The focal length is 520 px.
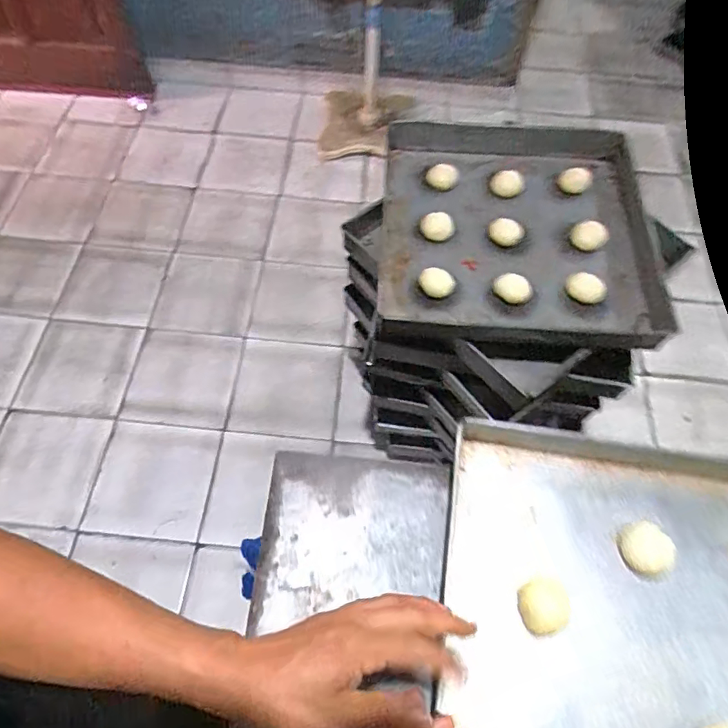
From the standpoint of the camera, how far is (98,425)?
142.6 cm

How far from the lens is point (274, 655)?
13.25 inches

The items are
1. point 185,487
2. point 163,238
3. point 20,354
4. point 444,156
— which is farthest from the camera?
point 163,238

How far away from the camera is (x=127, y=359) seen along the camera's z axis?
5.163 ft

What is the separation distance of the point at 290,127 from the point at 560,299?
59.61 inches

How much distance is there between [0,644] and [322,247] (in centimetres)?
151.9

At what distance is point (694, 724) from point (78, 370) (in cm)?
158.7

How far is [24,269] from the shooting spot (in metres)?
1.661

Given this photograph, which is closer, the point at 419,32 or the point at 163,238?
the point at 163,238

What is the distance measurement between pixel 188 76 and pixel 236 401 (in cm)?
141.6

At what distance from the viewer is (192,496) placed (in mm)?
1334

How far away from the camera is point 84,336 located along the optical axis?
5.095ft

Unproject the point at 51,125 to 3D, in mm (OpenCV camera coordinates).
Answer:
(-1179, -897, 1947)

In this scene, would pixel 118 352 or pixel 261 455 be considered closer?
pixel 261 455

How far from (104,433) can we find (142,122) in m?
1.296

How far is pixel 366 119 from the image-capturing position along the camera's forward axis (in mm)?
1920

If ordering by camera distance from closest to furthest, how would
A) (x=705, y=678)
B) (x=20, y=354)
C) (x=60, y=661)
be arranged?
(x=60, y=661) → (x=705, y=678) → (x=20, y=354)

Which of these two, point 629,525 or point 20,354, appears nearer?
point 629,525

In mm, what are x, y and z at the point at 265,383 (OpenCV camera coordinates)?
(-283, 57, 1486)

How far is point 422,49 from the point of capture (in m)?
1.994

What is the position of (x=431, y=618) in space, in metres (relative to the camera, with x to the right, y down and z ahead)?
(0.049, 0.184, 0.374)

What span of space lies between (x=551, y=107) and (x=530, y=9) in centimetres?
45.1

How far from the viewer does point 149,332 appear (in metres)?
1.520
